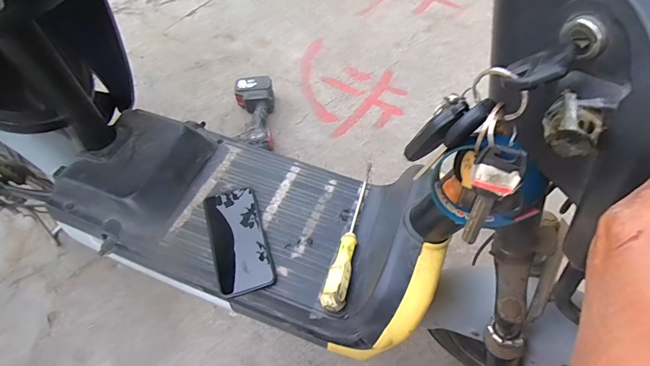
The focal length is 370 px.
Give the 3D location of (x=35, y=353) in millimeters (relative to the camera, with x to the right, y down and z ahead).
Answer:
(-596, 351, 762)

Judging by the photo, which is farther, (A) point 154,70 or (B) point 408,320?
(A) point 154,70

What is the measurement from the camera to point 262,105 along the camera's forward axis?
1076mm

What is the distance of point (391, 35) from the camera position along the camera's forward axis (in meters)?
1.32

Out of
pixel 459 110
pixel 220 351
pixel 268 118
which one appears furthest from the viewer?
pixel 268 118

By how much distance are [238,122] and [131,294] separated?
54.9 cm

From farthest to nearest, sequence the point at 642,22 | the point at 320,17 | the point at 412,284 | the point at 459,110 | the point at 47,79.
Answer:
the point at 320,17 → the point at 47,79 → the point at 412,284 → the point at 459,110 → the point at 642,22

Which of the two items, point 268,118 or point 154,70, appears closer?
point 268,118

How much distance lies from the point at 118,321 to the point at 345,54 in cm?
102.5

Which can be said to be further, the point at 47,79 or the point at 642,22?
the point at 47,79

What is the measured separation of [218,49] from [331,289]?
3.600ft

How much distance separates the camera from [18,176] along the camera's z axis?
0.75 meters

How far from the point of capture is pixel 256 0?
4.770ft

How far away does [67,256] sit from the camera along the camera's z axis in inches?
35.42

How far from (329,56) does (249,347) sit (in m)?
0.95

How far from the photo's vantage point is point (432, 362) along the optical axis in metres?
0.75

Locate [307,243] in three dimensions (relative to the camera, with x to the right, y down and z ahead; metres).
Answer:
(-0.026, 0.089, 0.545)

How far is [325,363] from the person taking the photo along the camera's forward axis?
0.75 m

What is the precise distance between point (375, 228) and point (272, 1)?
1213 mm

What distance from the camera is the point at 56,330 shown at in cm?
79.3

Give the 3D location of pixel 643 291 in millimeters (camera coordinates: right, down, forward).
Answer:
(103, 35, 120)

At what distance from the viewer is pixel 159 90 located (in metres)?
1.18

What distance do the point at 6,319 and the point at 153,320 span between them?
1.065 feet
